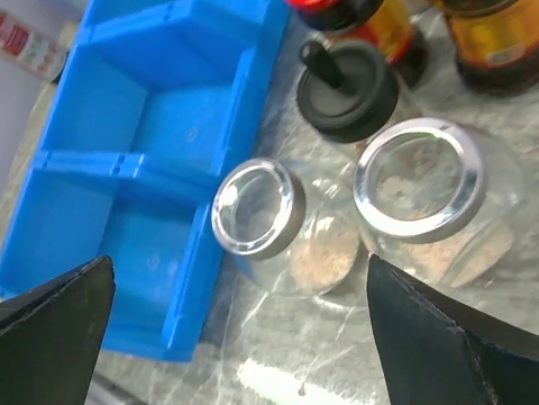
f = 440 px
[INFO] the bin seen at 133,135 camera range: 575 millimeters
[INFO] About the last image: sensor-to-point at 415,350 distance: 101 millimeters
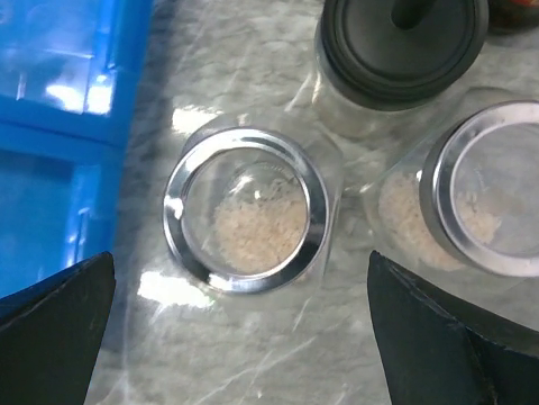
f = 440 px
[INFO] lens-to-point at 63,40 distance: 288 millimeters
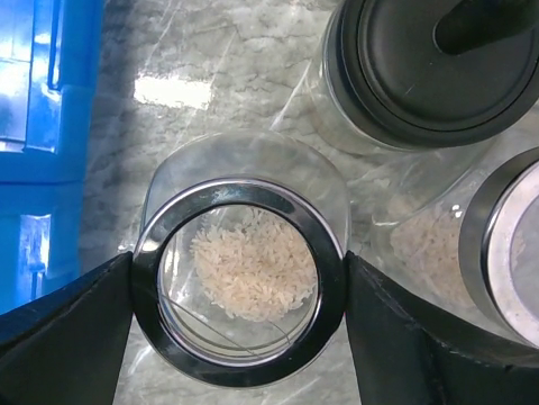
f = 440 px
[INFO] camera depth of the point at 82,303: 104 millimeters
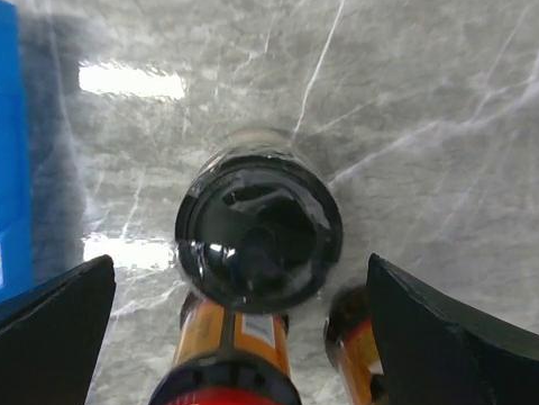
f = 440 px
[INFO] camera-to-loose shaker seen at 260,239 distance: 155 millimeters
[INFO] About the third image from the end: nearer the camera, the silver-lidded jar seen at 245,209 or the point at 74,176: the point at 74,176
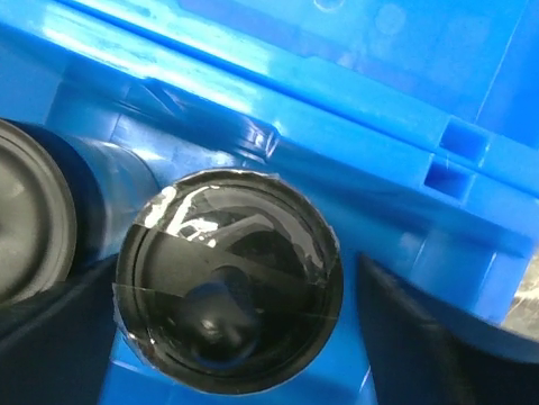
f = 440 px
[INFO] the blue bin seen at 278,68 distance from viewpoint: 115 millimeters
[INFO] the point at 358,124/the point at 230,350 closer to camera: the point at 230,350
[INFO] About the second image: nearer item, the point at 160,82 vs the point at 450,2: the point at 450,2
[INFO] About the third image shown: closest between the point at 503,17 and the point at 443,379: the point at 443,379
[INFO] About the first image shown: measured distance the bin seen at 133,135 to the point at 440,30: 384 millimeters
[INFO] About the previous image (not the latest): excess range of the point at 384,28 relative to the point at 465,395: 171 millimeters
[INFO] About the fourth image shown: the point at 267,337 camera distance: 201 millimeters
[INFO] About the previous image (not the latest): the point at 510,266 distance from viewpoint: 284 millimeters
